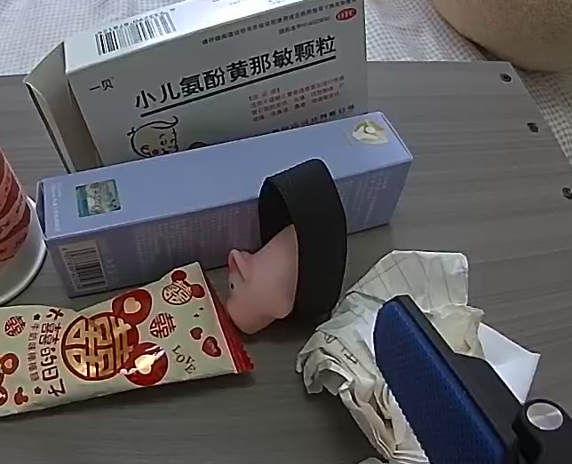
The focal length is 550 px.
What is the Euclidean distance between the spot at pixel column 14, row 4 and the spot at pixel column 322, row 368?
a. 532 millimetres
b. 289 millimetres
a
Where along the depth axis is the spot at pixel column 224, row 349, counting from the camera?
a. 1114 millimetres
b. 624 millimetres
c. 196 millimetres
d. 350 millimetres
c
Out of the spot at pixel column 418, row 22 and the spot at pixel column 242, row 394, which is closer in?
a. the spot at pixel column 418, row 22
b. the spot at pixel column 242, row 394
b
What is the depth value of the spot at pixel column 14, row 4?
a. 244 millimetres
b. 1034 millimetres
c. 502 millimetres
c
